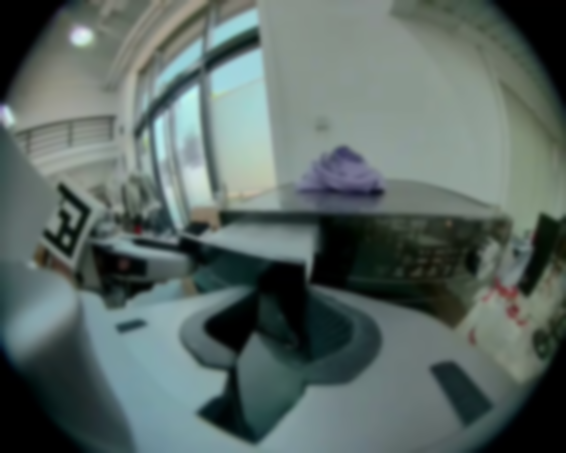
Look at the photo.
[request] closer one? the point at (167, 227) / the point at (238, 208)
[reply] The point at (238, 208)
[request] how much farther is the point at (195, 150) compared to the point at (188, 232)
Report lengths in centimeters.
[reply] 44.3 cm
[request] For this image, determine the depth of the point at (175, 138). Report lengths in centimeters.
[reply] 151.6 cm
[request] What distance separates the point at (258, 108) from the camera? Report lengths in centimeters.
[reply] 106.5 cm
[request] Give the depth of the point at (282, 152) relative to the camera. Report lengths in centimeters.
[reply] 90.1 cm
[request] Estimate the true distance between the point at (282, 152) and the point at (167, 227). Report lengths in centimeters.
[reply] 274.8 cm
